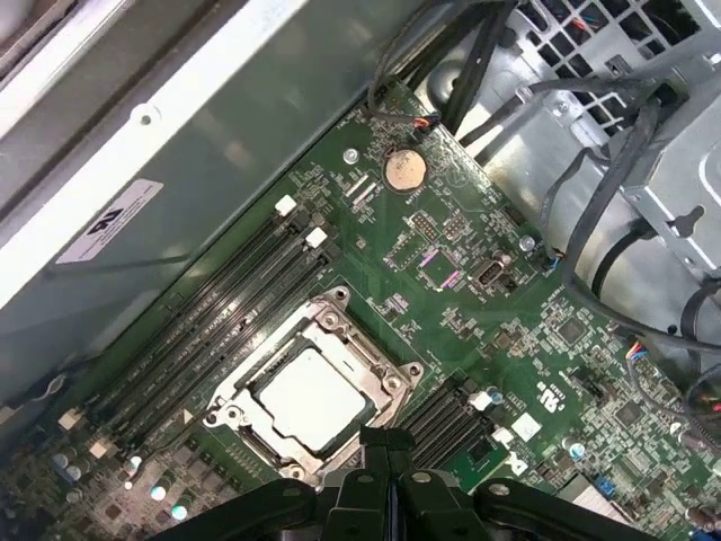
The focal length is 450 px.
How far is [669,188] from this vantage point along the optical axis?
0.15 meters

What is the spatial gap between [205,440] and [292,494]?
15.6 centimetres

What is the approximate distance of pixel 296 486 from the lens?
0.10 metres

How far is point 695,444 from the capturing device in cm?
24.6

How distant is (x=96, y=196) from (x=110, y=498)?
227 millimetres

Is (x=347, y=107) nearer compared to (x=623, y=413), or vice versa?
(x=347, y=107)

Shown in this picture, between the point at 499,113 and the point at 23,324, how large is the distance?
230 millimetres

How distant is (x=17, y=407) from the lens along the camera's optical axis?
0.639 feet

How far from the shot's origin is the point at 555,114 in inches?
9.41

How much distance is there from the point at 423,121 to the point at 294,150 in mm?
61

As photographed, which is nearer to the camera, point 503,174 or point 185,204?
point 185,204

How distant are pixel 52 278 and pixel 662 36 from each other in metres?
0.22

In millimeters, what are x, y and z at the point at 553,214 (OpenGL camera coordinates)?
(108, 35, -246)

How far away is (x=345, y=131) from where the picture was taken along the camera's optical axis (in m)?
0.22

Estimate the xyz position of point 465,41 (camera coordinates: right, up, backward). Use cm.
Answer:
(5.7, 12.6, -23.7)

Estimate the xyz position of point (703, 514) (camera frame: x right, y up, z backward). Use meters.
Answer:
(0.196, -0.135, -0.252)

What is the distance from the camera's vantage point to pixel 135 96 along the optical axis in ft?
0.25

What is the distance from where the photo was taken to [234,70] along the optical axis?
0.250 feet

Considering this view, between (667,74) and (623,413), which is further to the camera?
(623,413)

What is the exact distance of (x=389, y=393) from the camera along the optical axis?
0.23 metres

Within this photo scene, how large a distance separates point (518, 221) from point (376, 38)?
11.5 cm

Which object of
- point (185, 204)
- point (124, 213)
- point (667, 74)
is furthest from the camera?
point (667, 74)

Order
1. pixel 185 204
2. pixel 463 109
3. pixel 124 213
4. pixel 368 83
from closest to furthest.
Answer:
pixel 124 213, pixel 185 204, pixel 368 83, pixel 463 109
